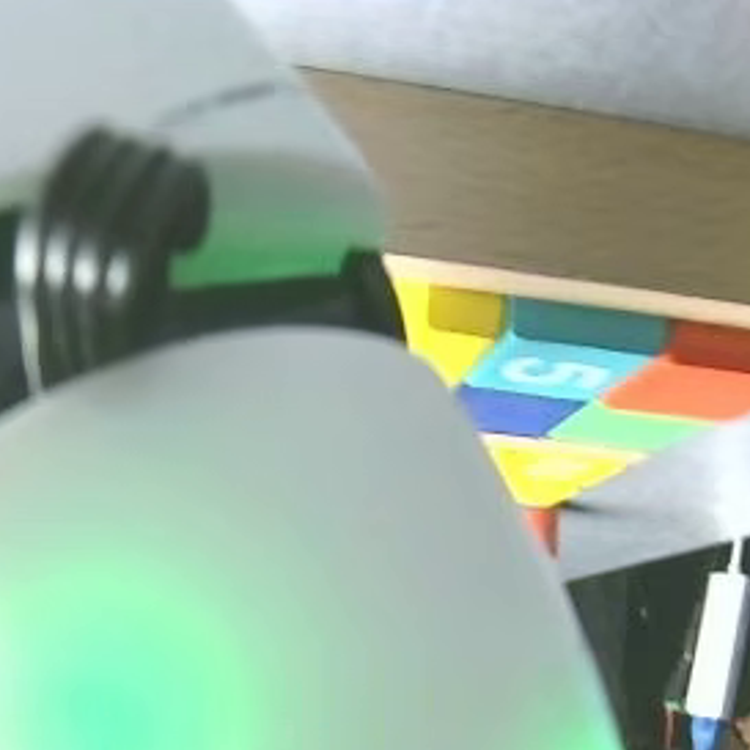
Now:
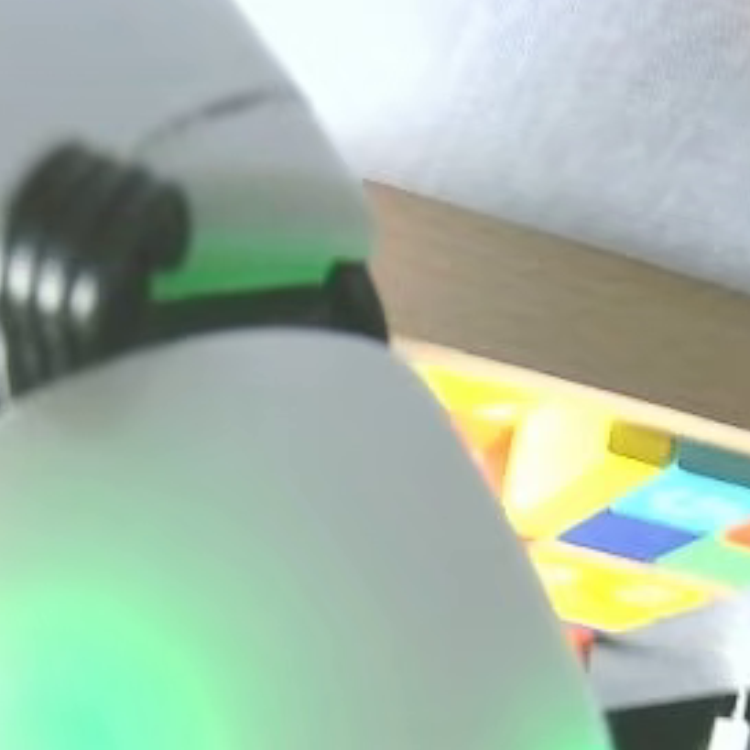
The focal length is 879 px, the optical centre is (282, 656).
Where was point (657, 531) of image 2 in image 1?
[536, 403]
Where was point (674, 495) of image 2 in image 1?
[527, 365]
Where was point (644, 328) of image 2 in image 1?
[446, 171]
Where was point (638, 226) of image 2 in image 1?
[416, 46]
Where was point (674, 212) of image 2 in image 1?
[449, 22]
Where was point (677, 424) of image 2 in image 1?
[501, 283]
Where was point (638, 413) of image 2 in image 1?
[452, 276]
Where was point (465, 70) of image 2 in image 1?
out of view
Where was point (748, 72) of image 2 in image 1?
out of view
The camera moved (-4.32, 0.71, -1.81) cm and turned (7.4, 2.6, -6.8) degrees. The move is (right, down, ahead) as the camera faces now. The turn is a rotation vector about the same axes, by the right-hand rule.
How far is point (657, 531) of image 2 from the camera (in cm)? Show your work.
Same point in image 1: (536, 403)
Lens distortion: small
Without the rotation = (536, 403) rotated by (-7.4, -2.6, 6.8) degrees = (508, 552)
Parallax in x = 508 − 657 = -149 px
Pixels from centre = 508 − 282 = 226 px
Depth = (focal length × move right − pixels from centre × move ahead) / parallax = (879 × (-4.32) − 226 × (-1.81)) / (-149) = (-3797.28 − (-409.06)) / (-149) = -3388.22 / (-149) = 22.7 cm
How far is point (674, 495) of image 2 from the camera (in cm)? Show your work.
Same point in image 1: (527, 365)
Lens distortion: small
Without the rotation = (527, 365) rotated by (-7.4, -2.6, 6.8) degrees = (502, 516)
Parallax in x = 502 − 674 = -172 px
Pixels from centre = 502 − 282 = 220 px
Depth = (focal length × move right − pixels from centre × move ahead) / parallax = (879 × (-4.32) − 220 × (-1.81)) / (-172) = (-3797.28 − (-398.2)) / (-172) = -3399.08 / (-172) = 19.8 cm
